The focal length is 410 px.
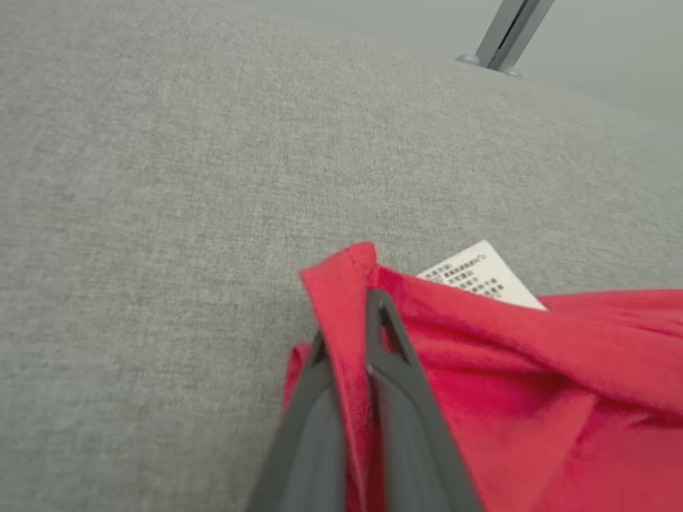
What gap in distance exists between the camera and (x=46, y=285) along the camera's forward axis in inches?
4.46

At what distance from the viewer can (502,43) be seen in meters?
0.592

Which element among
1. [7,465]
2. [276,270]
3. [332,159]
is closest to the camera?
[7,465]

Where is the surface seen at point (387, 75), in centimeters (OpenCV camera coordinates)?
(2.8, -10.5, 23.8)

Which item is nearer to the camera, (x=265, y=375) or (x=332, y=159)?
(x=265, y=375)

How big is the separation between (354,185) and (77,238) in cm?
9.5

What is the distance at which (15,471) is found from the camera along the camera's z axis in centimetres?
8.7

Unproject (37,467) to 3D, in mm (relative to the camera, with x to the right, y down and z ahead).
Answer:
(-65, 46, 89)

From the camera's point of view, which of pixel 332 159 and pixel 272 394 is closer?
pixel 272 394

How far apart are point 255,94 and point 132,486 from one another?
0.522 ft

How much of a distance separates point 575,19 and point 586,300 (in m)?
0.590

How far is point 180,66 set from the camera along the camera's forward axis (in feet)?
0.626

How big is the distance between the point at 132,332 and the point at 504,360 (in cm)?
10.4

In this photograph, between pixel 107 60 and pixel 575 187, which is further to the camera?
pixel 575 187

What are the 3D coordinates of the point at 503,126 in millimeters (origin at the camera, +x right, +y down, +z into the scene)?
(93, -75, 229)

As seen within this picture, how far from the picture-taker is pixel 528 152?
216 millimetres

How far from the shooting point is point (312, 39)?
0.813 ft

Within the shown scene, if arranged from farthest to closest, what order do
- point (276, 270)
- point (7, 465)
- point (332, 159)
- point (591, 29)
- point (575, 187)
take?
point (591, 29) → point (575, 187) → point (332, 159) → point (276, 270) → point (7, 465)

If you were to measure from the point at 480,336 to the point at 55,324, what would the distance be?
115mm

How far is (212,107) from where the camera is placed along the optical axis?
0.176 m

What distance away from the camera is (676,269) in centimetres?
18.4

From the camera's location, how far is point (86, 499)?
3.43 inches
